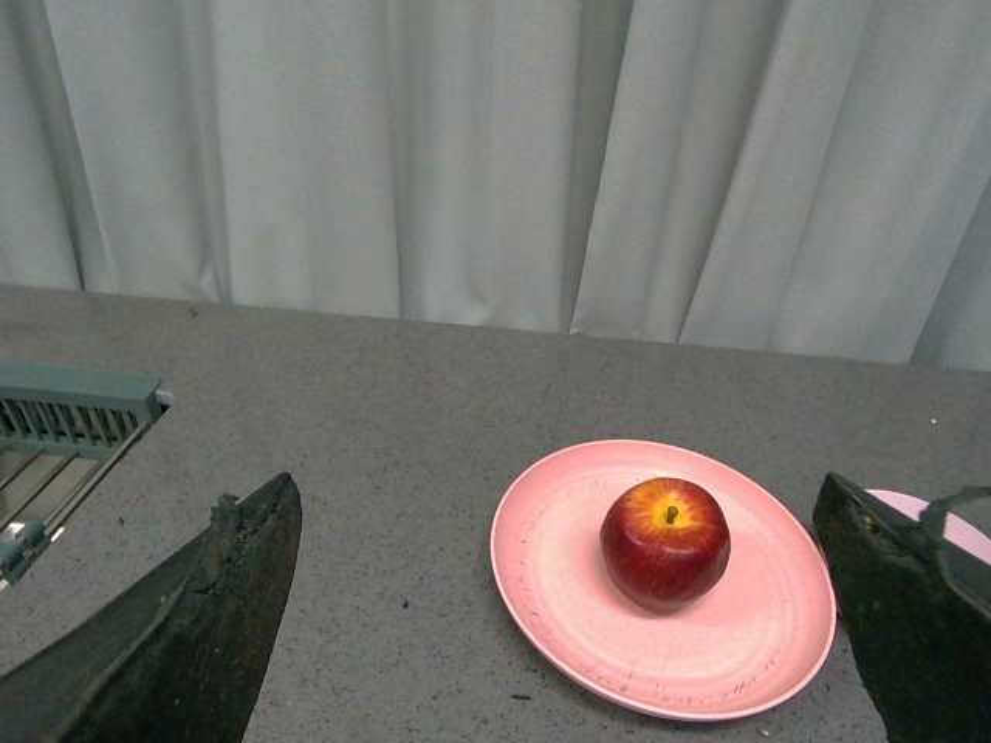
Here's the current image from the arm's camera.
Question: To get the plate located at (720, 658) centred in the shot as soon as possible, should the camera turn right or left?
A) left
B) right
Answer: B

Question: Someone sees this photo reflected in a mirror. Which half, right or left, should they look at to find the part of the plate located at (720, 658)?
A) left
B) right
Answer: A

